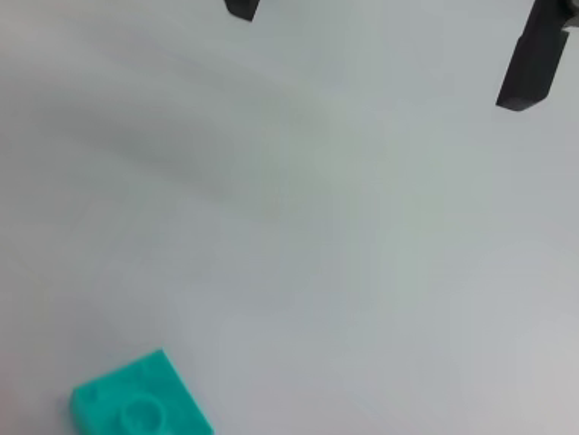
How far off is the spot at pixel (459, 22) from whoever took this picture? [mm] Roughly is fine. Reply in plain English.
Close to 472 mm.
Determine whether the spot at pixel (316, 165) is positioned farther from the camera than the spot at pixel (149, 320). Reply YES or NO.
YES
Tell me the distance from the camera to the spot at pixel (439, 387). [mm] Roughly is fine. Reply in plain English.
The camera is 332 mm from the spot at pixel (439, 387).
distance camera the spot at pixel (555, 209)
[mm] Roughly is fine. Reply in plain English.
I'd estimate 412 mm.
